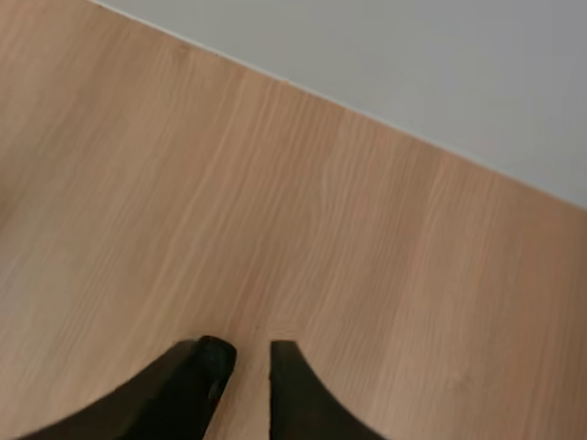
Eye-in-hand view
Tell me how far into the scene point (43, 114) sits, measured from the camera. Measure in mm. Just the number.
314

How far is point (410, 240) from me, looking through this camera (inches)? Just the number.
13.3

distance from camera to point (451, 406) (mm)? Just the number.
309

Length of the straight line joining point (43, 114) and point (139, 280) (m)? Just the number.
0.134

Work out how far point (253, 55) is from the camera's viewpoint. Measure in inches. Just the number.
13.2

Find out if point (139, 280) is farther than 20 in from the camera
No

